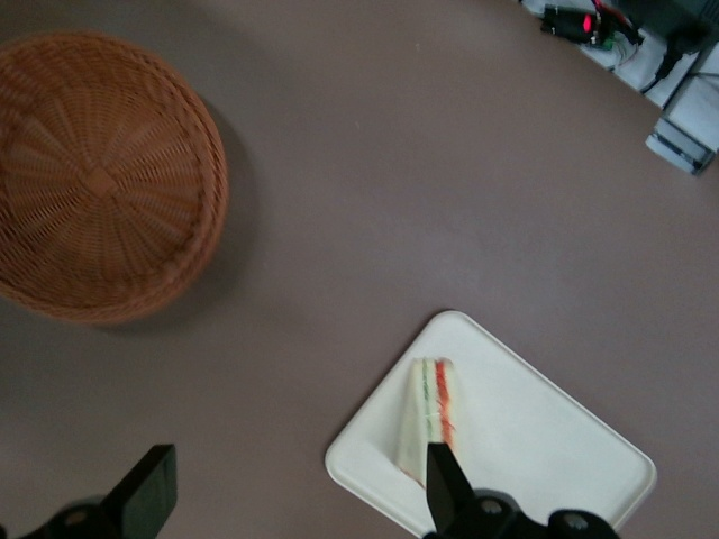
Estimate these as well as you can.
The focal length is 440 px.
Query: Could you check which is nearer to the camera, the basket at (94, 174) or the surface at (292, 512)?
Result: The basket at (94, 174).
Query: If you stretched a string from the tray at (539, 448) straight to the basket at (94, 174), how long would it be (inches)? Round it. Don't use digits.
Result: Twenty-five inches.
Query: From the surface at (636, 466), how far is the sandwich at (429, 414) (inches)? Round it. Don't use digits.
Result: Eleven inches.
Query: i need the depth for the sandwich at (429, 414)
Measure in inches. Round it. Don't use digits.
Result: Twenty-one inches.
Query: Give me the depth of the tray at (539, 448). Measure in inches. Round it. Don't use digits.
Result: Twenty-two inches.
Query: Tell me how far into the scene the surface at (636, 466) sits, measured from the camera. Measure in inches. Round it. Don't use digits.
Result: Twenty-two inches.
Query: Checking: how far is the surface at (689, 216) from the surface at (216, 51) (inches)? Round it. Don't use digits.
Result: Twenty-four inches.
